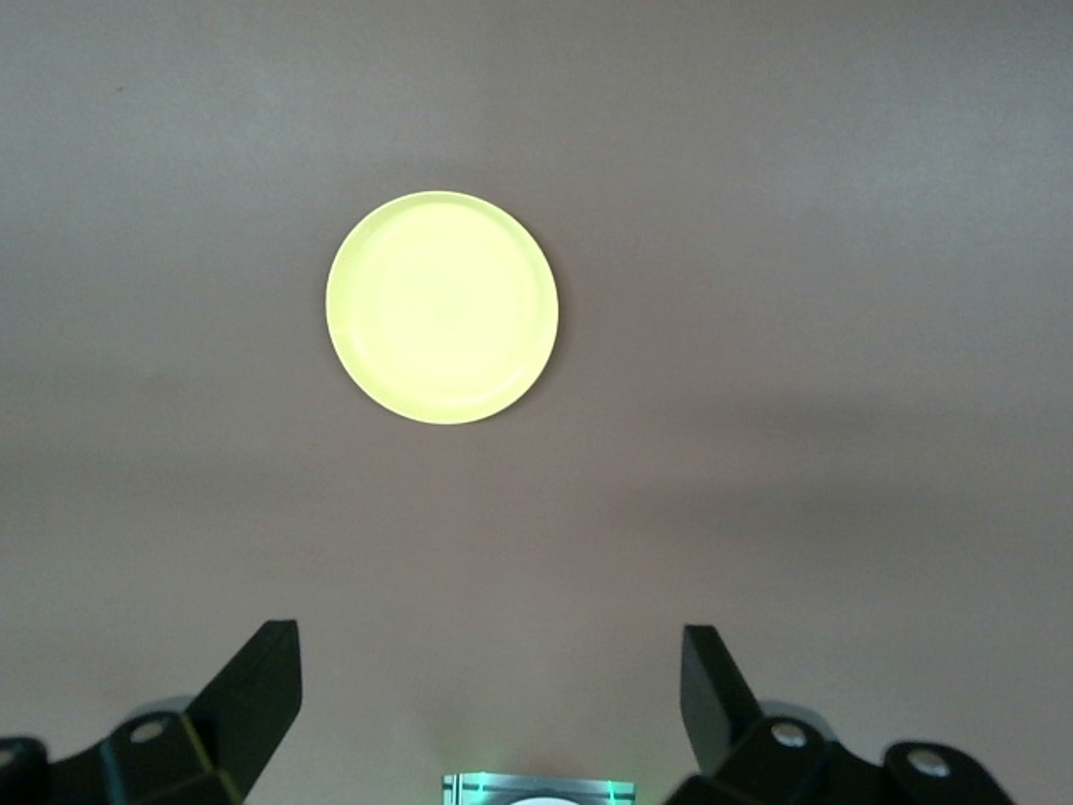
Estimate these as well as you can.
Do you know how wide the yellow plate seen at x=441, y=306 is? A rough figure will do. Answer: 19 cm
